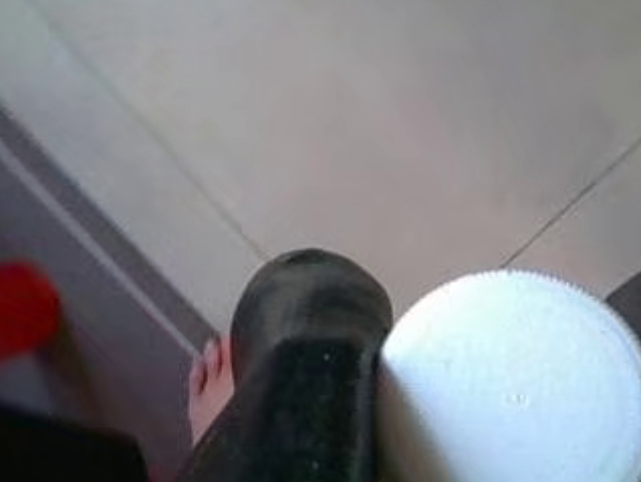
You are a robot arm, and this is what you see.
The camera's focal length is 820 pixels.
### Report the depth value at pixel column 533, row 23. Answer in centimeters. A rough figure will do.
About 60 centimeters

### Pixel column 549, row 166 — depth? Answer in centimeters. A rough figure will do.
About 61 centimeters

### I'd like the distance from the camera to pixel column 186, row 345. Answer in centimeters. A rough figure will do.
About 73 centimeters

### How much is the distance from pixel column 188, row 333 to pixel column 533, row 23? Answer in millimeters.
About 388 millimeters

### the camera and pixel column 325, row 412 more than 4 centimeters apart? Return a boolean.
True

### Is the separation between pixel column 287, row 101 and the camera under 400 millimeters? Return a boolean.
False

